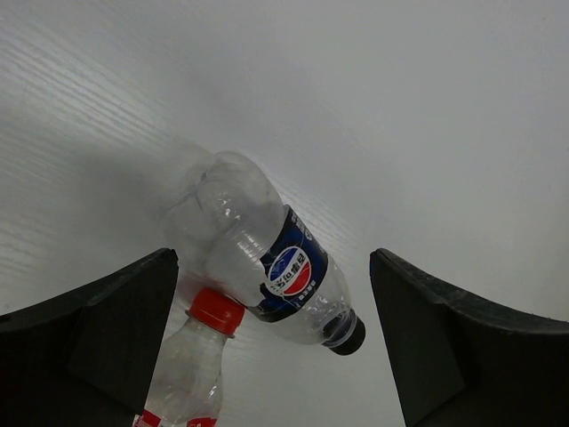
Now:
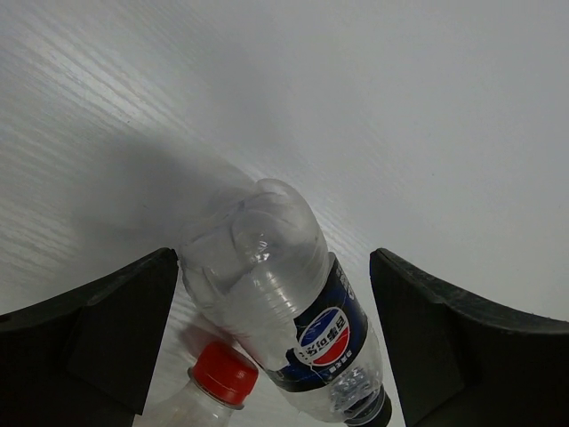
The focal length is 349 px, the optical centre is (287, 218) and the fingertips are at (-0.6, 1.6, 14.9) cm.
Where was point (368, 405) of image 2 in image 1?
[340, 327]
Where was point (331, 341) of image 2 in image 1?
[295, 274]
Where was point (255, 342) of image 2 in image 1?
[234, 284]
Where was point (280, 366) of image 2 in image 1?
[258, 301]
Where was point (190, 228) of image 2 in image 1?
[163, 200]
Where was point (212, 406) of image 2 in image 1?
[209, 337]
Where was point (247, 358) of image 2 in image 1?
[230, 298]
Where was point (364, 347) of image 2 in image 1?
[326, 277]
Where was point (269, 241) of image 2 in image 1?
[231, 202]
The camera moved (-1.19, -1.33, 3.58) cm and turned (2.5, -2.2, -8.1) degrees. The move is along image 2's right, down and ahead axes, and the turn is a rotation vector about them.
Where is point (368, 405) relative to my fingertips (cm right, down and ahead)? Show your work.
In image 1: (340, 327)
Lens distortion: small
Without the rotation = (340, 327) rotated by (-2.5, 2.2, 8.1) degrees = (337, 352)
Parallax in y = 352 - 405 = -53 px
Pixels from centre = 352 - 218 = 134 px
Depth = (focal length * move down - pixels from centre * move ahead) / parallax = (349 * (-1.33) - 134 * 3.58) / (-53) = (-464.17 - 479.72) / (-53) = -943.89 / (-53) = 17.8 cm
Right of the camera = (x - centre x) * depth / focal length = (368 - 287) * 17.8 / 349 = 4.1 cm
Down from the camera = (y - centre y) * depth / focal length = (405 - 218) * 17.8 / 349 = 9.5 cm
From the fingertips = (right, down, depth) - fingertips = (4.1, 9.5, 17.8) - (-0.6, 1.6, 14.9) = (4.7, 7.9, 2.9) cm
Between the fingers? no
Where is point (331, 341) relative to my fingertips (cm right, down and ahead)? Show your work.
In image 1: (295, 274)
Lens distortion: small
Without the rotation = (295, 274) rotated by (-2.5, 2.2, 8.1) degrees = (299, 291)
Parallax in y = 291 - 341 = -50 px
Pixels from centre = 291 - 218 = 73 px
Depth = (focal length * move down - pixels from centre * move ahead) / parallax = (349 * (-1.33) - 73 * 3.58) / (-50) = (-464.17 - 261.34) / (-50) = -725.51 / (-50) = 14.5 cm
Right of the camera = (x - centre x) * depth / focal length = (331 - 287) * 14.5 / 349 = 1.8 cm
Down from the camera = (y - centre y) * depth / focal length = (341 - 218) * 14.5 / 349 = 5.1 cm
From the fingertips = (right, down, depth) - fingertips = (1.8, 5.1, 14.5) - (-0.6, 1.6, 14.9) = (2.4, 3.5, -0.4) cm
Between the fingers? no
